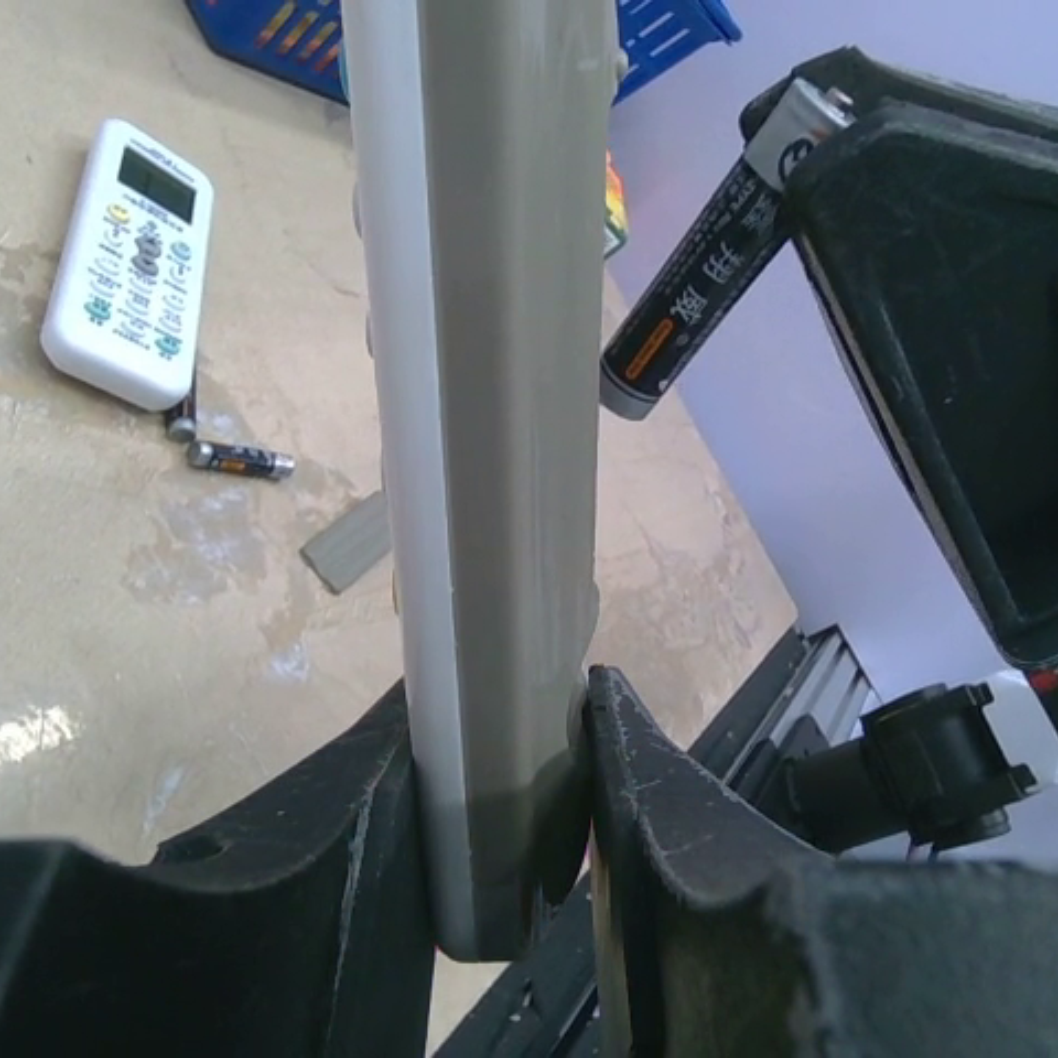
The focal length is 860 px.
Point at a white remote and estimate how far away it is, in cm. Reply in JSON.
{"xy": [124, 307], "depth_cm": 30.2}
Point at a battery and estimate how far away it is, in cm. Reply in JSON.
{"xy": [217, 457], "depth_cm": 32.4}
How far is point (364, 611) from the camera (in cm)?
35.7
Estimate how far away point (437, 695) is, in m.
0.093
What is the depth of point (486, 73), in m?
0.067
